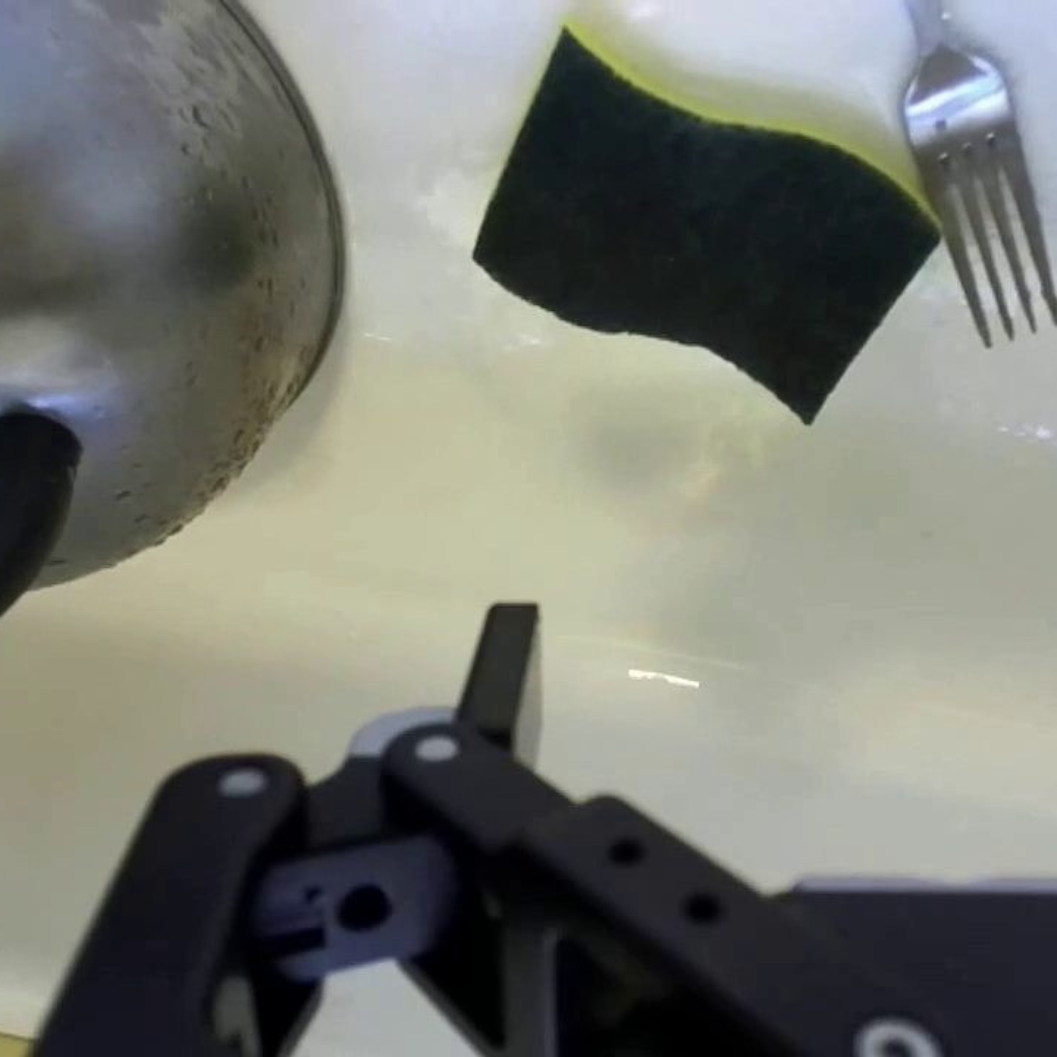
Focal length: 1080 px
object width the sponge (centimetres):
6.8
the sponge major axis length (centimetres):
11.8
front-most of the kettle, the metal fork:
kettle
